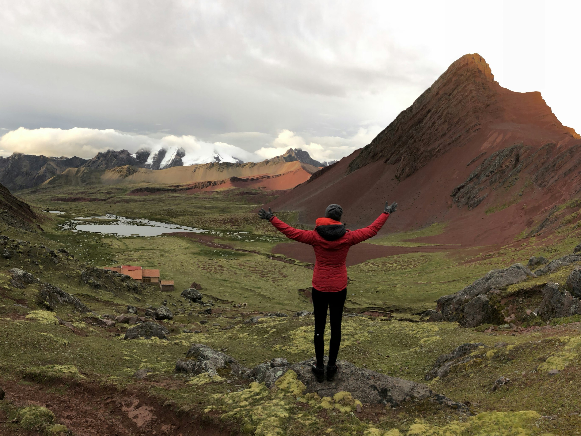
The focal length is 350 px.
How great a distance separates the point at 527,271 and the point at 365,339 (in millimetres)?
9870

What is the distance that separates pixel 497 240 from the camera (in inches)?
1906

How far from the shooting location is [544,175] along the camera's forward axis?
212 ft

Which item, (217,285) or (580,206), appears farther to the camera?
(580,206)

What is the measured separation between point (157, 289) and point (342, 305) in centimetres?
2430

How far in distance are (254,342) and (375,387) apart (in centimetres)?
762

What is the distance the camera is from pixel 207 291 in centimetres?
3116

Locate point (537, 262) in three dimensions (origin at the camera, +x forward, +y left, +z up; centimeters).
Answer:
(2334, -1739, -310)

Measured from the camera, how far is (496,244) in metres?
46.5

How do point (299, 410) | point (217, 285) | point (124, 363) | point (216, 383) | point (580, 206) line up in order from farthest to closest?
1. point (580, 206)
2. point (217, 285)
3. point (124, 363)
4. point (216, 383)
5. point (299, 410)

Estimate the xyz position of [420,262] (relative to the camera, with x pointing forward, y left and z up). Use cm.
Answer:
(4263, -1636, -562)

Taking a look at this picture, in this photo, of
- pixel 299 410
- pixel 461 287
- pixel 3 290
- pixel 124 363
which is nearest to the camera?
pixel 299 410

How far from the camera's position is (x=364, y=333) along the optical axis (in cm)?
1382

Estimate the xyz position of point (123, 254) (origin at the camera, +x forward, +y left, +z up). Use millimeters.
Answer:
(49301, 22677, -4994)

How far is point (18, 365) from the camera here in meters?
8.93

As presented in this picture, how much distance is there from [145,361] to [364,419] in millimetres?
7241

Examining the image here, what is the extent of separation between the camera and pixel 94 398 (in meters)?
7.94

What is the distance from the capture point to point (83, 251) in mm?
47641

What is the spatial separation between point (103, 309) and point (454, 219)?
236ft

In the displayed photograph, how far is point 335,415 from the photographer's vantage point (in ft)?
21.2

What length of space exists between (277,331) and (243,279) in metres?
25.0

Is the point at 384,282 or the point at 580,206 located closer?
the point at 384,282

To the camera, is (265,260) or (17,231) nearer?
(17,231)
